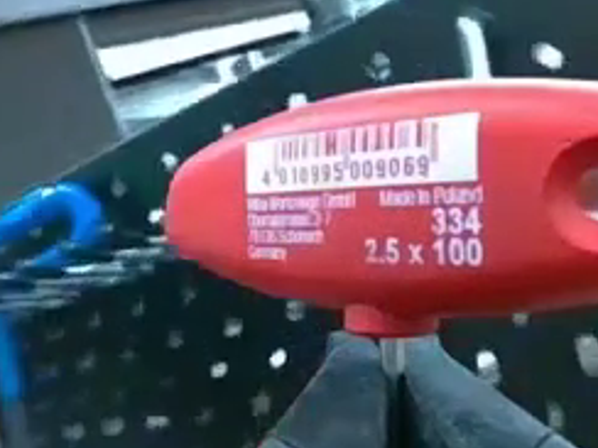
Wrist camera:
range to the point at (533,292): 8.5 centimeters
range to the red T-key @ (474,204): 8.5 centimeters
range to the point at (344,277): 9.2 centimeters
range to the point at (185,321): 24.6 centimeters
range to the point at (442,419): 7.7 centimeters
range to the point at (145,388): 26.5 centimeters
